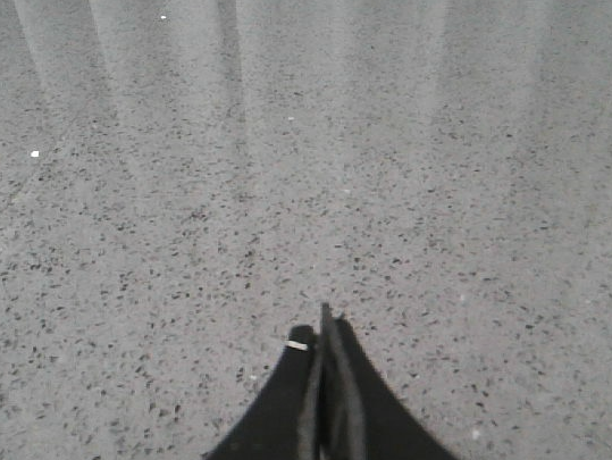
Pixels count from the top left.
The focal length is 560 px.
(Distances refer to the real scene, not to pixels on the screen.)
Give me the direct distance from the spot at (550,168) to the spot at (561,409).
About 14.0 centimetres.
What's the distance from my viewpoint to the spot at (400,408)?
About 8.1 centimetres.
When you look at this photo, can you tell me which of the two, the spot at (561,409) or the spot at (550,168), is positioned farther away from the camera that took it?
The spot at (550,168).
